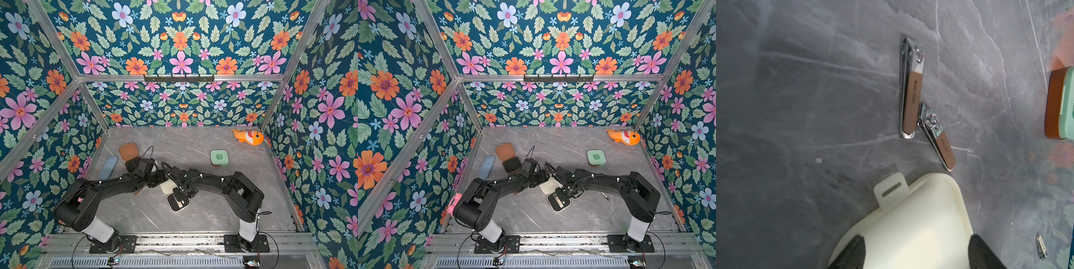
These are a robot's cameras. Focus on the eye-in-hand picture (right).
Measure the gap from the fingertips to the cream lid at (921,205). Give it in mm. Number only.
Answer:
34
